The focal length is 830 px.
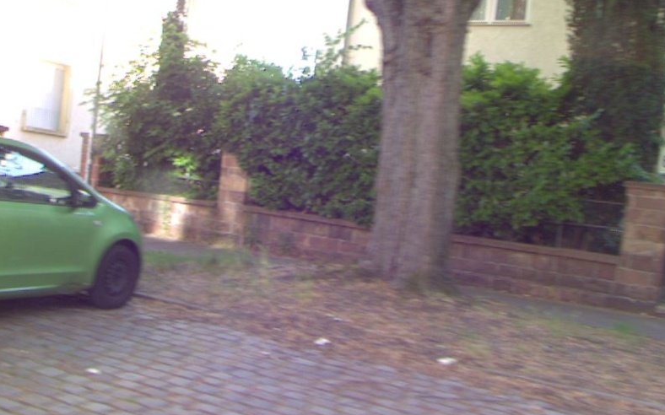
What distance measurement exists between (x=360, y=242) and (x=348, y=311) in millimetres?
4943

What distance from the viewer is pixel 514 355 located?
6971mm

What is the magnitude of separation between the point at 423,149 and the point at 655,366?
2.97 metres

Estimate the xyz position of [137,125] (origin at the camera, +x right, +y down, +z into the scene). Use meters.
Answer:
(-3.41, -1.39, 14.34)

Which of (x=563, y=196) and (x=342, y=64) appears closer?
(x=563, y=196)

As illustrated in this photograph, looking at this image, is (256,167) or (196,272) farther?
(256,167)

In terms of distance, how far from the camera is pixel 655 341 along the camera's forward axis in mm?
8332

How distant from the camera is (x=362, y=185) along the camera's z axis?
12791 millimetres

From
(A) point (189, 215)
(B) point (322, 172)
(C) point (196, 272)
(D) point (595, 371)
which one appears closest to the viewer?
(D) point (595, 371)

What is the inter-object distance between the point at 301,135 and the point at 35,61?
8.26 metres

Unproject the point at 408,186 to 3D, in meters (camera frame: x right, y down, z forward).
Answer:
(0.76, -0.21, 8.68)

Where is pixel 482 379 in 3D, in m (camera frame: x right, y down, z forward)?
(1.14, 1.27, 6.55)

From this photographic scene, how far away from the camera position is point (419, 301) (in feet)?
26.9

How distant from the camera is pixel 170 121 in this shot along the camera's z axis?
564 inches

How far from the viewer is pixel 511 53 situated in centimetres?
1599

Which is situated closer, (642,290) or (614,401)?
(614,401)

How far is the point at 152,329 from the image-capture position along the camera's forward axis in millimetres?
6997

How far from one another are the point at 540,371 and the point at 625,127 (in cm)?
541

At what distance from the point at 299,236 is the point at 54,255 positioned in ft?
22.3

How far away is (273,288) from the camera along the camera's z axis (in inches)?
333

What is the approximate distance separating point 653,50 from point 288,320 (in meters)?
6.36

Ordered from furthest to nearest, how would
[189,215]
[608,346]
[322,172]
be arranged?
[189,215] > [322,172] > [608,346]

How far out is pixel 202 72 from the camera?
48.4 feet
